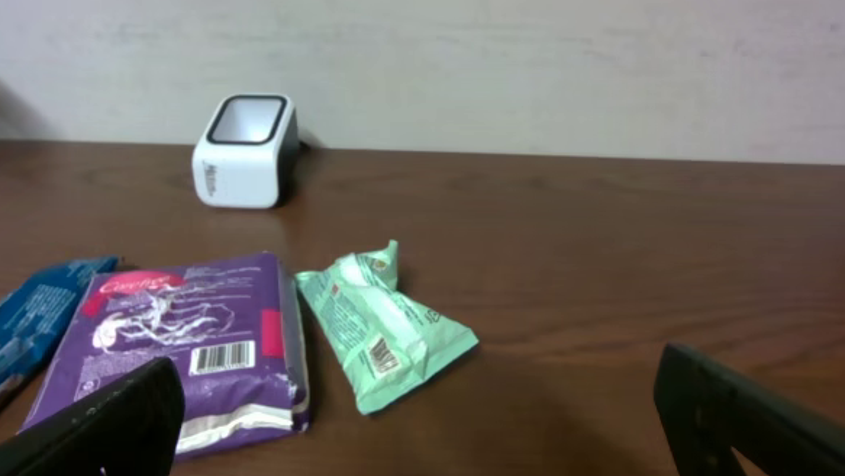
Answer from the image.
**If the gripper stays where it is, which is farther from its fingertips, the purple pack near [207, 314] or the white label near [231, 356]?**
The purple pack

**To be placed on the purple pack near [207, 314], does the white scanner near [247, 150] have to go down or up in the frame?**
Down

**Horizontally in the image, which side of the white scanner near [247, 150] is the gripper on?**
Right

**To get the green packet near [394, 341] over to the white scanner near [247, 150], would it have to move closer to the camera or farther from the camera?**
Farther

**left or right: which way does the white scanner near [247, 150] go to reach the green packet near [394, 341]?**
Right

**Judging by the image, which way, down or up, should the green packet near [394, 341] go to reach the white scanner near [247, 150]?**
Up

